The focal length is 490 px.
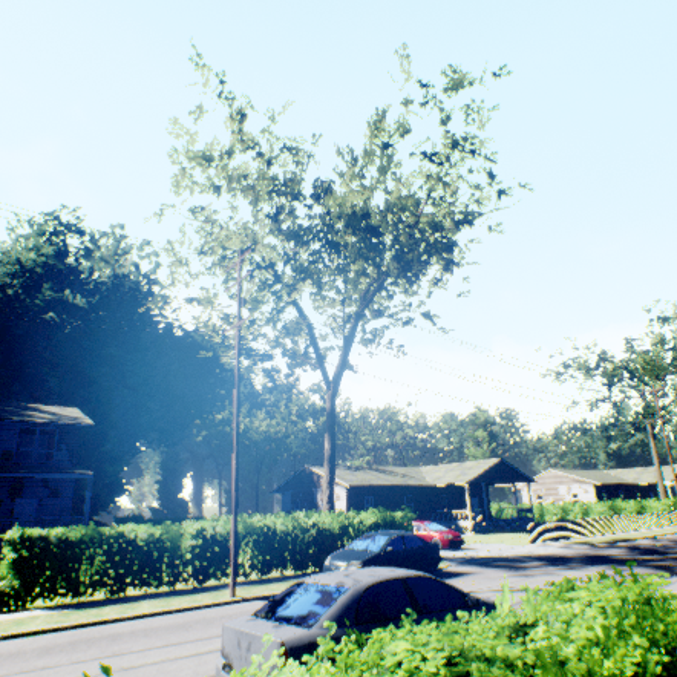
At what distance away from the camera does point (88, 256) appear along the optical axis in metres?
58.2

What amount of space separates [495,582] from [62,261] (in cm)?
5509

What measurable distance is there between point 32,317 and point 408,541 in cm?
4936

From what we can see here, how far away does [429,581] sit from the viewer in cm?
709

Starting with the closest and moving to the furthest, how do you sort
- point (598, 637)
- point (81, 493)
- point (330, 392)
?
point (598, 637) → point (330, 392) → point (81, 493)

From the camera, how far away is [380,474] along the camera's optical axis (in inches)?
1860

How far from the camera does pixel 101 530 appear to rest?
1581 cm

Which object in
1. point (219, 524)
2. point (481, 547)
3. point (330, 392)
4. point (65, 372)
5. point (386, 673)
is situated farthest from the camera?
point (65, 372)

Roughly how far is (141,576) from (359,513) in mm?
10743

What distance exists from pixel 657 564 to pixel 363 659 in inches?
854

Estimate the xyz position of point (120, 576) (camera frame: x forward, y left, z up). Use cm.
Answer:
(1576, 717, -783)

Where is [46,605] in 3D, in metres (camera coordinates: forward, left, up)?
(14.97, 9.13, -8.37)

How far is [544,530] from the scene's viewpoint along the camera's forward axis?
102ft

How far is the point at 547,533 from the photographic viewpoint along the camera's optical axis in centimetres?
3115

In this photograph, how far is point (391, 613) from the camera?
635cm

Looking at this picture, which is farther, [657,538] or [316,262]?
[657,538]

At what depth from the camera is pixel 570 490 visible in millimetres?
63970

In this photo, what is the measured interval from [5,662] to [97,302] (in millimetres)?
49353

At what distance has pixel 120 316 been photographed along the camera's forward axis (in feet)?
196

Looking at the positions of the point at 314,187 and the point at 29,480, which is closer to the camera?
the point at 314,187

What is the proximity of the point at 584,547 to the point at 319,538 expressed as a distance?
1564 centimetres

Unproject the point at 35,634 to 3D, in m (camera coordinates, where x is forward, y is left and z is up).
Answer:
(11.19, 7.10, -6.96)

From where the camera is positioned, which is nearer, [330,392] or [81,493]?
[330,392]
